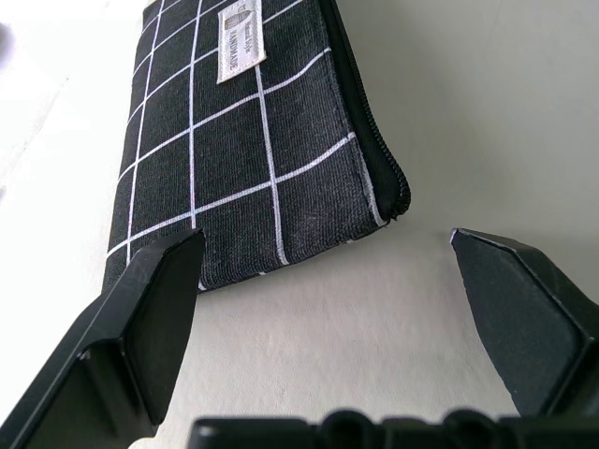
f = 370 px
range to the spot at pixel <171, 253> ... 0.077 m.
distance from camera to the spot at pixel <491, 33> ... 0.132 m.
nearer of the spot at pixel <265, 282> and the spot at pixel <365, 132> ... The spot at pixel <365, 132>.
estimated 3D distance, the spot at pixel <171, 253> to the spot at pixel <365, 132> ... 0.065 m.
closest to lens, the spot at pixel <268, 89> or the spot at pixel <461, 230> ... The spot at pixel <461, 230>.
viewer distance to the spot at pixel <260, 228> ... 0.123 m.
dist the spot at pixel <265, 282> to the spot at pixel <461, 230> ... 0.069 m.
